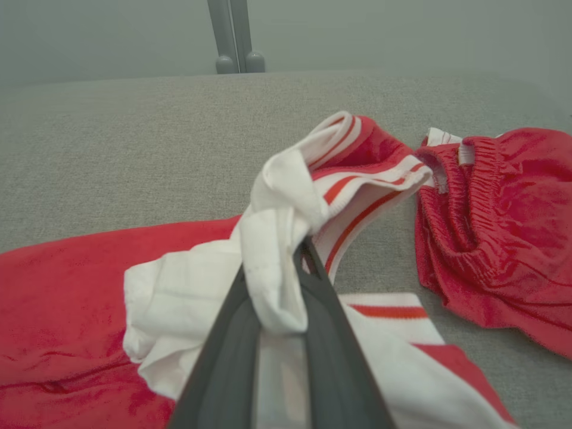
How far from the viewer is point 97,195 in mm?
228

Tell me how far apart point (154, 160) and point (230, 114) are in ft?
0.288

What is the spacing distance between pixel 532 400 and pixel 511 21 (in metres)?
0.642

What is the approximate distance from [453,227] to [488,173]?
0.148 ft

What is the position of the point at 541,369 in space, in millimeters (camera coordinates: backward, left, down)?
(-169, -147, 89)

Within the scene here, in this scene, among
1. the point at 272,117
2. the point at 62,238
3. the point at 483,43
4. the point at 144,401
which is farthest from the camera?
the point at 483,43

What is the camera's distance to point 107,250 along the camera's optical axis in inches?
7.69

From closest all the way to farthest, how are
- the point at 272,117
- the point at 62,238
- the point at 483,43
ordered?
1. the point at 62,238
2. the point at 272,117
3. the point at 483,43

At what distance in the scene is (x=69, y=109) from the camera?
299 millimetres

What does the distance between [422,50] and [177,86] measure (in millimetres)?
497

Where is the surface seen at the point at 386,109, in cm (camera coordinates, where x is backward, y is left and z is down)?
(-29.4, -10.0, -10.3)

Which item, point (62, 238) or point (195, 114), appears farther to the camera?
point (195, 114)

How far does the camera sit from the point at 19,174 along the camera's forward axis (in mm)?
242

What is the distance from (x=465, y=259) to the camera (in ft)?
0.519

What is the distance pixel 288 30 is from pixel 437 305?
1.845ft

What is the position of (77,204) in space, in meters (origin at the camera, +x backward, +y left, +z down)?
(-0.223, 0.167, -0.008)

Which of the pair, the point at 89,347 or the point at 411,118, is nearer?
the point at 89,347

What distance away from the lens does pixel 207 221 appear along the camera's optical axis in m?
0.208

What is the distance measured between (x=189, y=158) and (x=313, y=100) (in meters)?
0.140

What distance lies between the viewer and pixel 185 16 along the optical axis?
525mm

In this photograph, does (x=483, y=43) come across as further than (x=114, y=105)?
Yes

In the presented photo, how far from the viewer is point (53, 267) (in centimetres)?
18.6

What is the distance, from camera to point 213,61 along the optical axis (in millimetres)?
595
